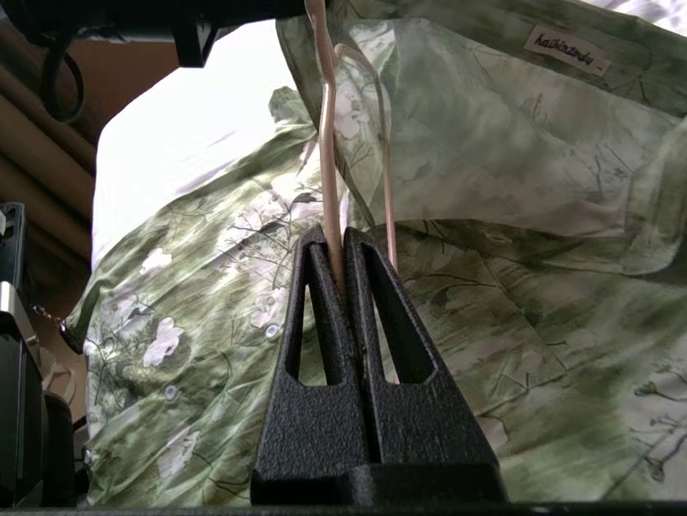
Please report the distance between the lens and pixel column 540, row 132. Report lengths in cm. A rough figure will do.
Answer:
Around 32 cm.
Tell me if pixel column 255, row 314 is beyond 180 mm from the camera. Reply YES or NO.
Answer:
YES
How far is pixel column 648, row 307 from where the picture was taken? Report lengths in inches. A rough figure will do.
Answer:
It's roughly 11 in from the lens.
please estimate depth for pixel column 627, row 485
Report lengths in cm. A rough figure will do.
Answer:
It's roughly 24 cm from the lens.
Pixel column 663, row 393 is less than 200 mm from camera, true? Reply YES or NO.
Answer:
NO
